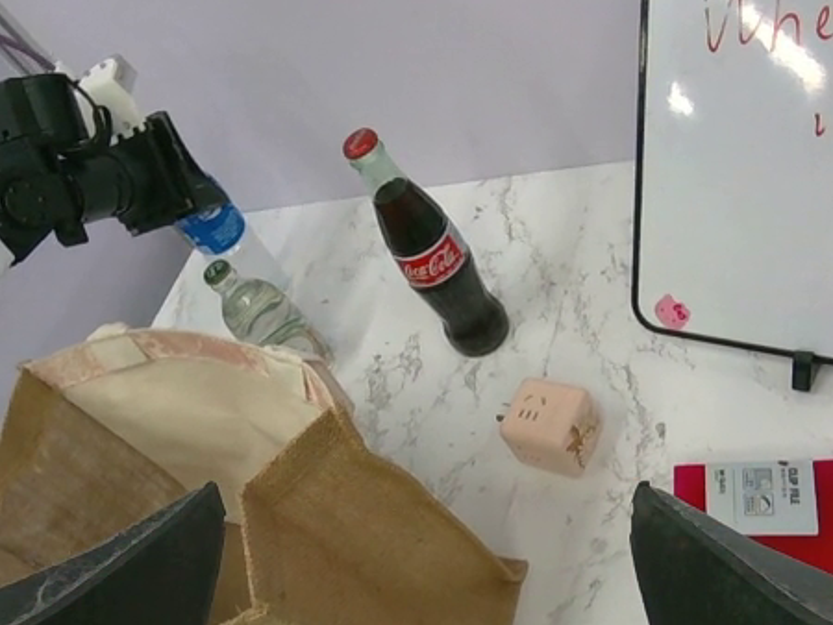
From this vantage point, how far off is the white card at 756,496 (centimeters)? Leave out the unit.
50.1
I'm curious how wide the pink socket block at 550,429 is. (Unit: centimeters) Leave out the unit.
7.4
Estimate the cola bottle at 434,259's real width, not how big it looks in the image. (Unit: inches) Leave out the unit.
2.1
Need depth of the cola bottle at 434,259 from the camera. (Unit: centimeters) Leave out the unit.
59.1
